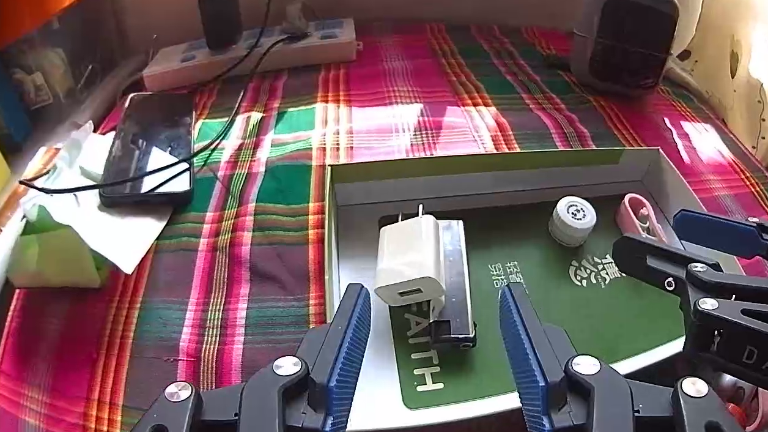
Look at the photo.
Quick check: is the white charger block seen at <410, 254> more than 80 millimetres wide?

No

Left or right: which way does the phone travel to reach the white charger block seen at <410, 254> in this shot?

Right

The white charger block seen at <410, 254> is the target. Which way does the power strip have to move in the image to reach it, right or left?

Right

